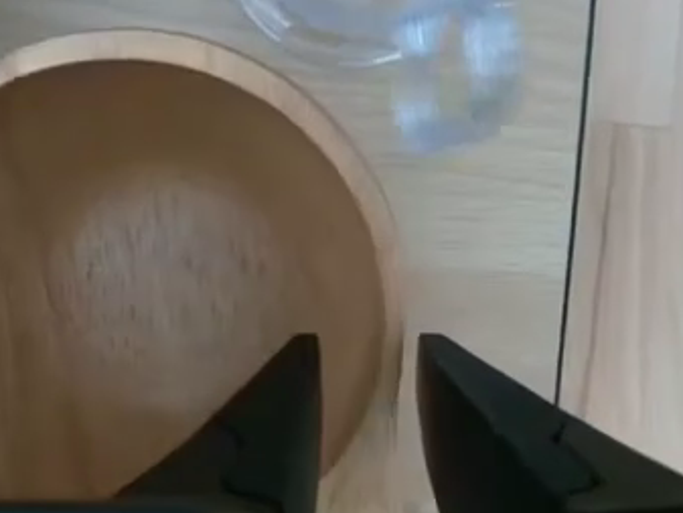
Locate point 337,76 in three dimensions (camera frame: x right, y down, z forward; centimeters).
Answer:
(-0.1, -4.7, 17.0)

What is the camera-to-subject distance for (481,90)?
0.578ft

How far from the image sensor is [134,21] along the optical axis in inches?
6.32

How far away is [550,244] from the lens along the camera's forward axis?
181 mm

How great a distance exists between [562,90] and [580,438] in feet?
0.430

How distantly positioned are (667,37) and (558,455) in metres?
0.212

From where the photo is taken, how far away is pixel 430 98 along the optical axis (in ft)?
0.571

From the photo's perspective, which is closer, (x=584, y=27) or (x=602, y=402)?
(x=584, y=27)

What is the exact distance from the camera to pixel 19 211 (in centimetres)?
11.7

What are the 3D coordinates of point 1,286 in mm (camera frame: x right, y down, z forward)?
(-64, 6, 119)

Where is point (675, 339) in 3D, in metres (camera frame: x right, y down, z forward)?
(0.118, 0.030, 0.238)

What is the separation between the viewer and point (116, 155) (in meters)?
0.122

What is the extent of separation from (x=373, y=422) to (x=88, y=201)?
6.9 centimetres

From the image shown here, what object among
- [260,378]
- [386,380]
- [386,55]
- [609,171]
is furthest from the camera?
[609,171]

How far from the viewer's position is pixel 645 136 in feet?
0.762

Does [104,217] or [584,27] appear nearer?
[104,217]

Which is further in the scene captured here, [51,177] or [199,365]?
[199,365]

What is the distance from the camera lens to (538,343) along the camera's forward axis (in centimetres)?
18.2

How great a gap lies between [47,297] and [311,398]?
71 millimetres

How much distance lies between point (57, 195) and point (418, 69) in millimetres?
98

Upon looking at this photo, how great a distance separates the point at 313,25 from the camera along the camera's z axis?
0.551 ft

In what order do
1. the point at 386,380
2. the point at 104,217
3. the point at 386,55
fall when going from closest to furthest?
the point at 386,380, the point at 104,217, the point at 386,55
